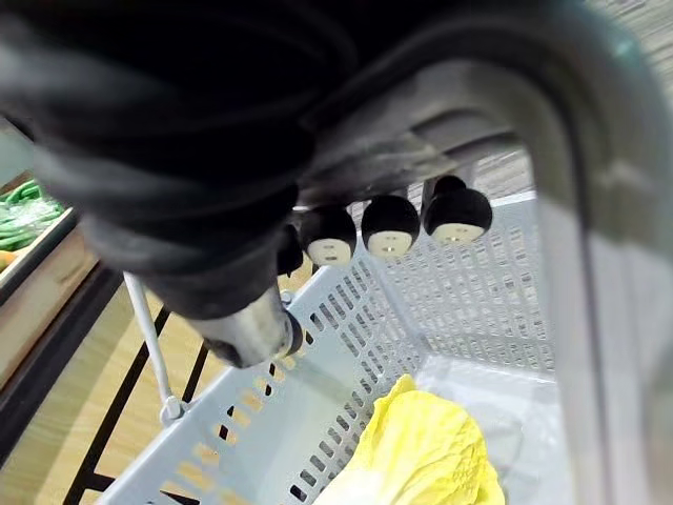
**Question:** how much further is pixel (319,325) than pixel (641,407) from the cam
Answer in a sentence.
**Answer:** The distance from the camera to pixel (319,325) exceeds that to pixel (641,407) by 0.224 m.

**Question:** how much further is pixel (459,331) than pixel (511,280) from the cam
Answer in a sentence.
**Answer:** The distance from the camera to pixel (459,331) exceeds that to pixel (511,280) by 0.067 m.

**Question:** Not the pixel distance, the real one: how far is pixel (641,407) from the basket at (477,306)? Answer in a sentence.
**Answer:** The distance of pixel (641,407) from the basket at (477,306) is about 0.259 m.

